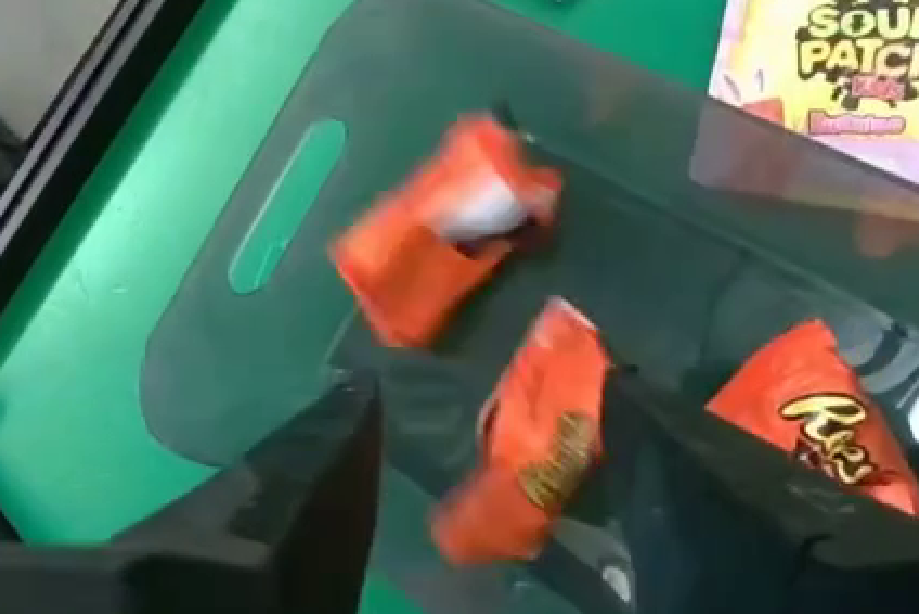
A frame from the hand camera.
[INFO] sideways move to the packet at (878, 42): Right: 0.121 metres
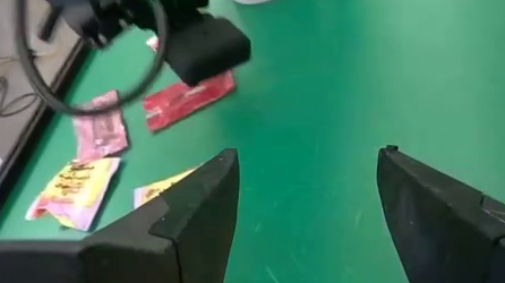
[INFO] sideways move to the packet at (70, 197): Left: 0.225 metres
